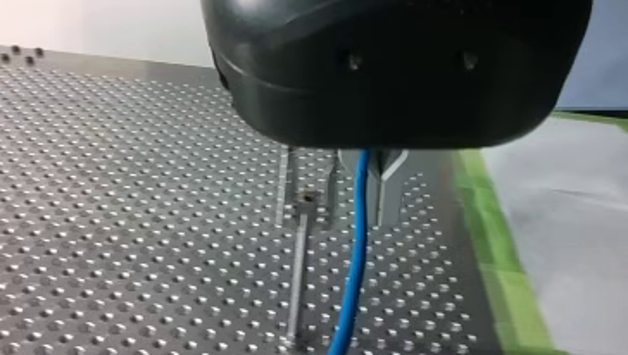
The depth of the clip at (x=301, y=255) is 32 cm.
In terms of distance to the camera, between the surface at (x=95, y=290) and the surface at (x=56, y=102) the larger belongs to the surface at (x=56, y=102).
Between the surface at (x=516, y=347) and the surface at (x=7, y=207), the more distant from the lens is the surface at (x=7, y=207).
